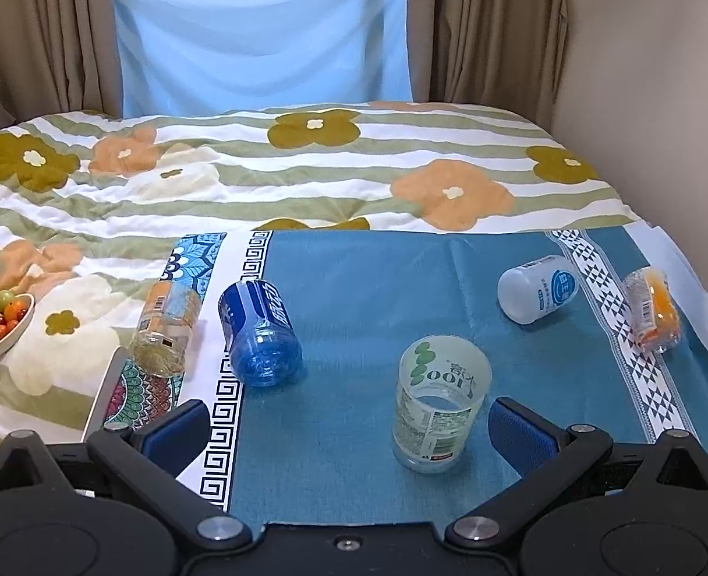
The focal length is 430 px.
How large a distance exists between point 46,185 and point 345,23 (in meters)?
1.175

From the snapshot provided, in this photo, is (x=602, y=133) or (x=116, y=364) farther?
(x=602, y=133)

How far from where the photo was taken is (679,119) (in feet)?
2.738

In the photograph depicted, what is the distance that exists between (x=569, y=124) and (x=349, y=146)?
86.2cm

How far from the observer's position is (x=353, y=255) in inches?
21.17

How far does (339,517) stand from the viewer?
304 millimetres

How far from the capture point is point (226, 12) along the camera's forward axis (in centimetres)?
132.3

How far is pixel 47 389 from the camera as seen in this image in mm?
599

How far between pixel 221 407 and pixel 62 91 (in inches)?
60.48

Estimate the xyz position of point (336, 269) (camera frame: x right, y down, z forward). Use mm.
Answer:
(-20, -22, 517)

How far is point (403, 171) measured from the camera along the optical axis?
1.045 meters

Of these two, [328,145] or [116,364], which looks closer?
[116,364]

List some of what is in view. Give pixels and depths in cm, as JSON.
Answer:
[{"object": "blue cloth", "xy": [358, 284], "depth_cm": 49.8}, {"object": "white cup", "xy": [537, 288], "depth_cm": 41.1}, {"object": "orange cup", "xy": [653, 316], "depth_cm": 38.8}, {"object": "flowered quilt", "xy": [300, 174], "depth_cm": 103.4}, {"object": "amber cup", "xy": [166, 328], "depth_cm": 37.4}, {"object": "blue cup", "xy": [259, 331], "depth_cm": 36.8}]

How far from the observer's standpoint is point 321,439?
1.170 feet

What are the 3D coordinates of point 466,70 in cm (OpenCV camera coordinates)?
(41.7, -81.1, 143.6)

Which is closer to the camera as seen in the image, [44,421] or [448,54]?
[44,421]

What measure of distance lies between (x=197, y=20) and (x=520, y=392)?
161.7 cm

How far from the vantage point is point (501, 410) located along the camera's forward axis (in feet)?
0.420
